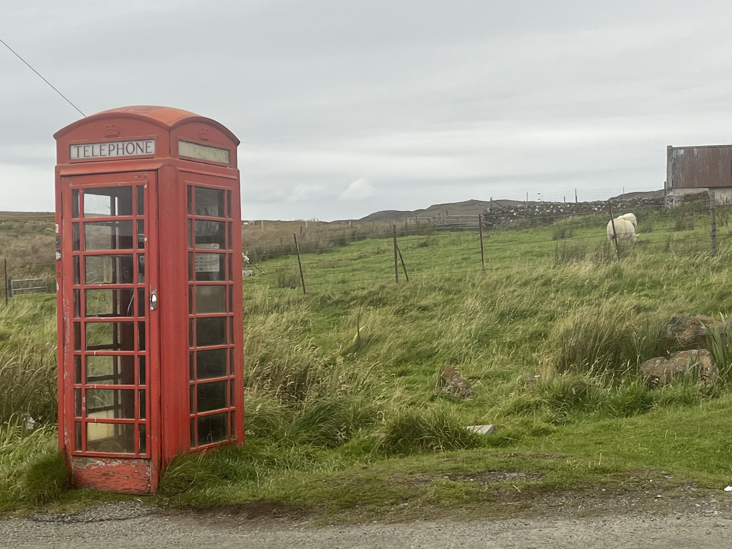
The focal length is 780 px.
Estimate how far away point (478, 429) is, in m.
7.375
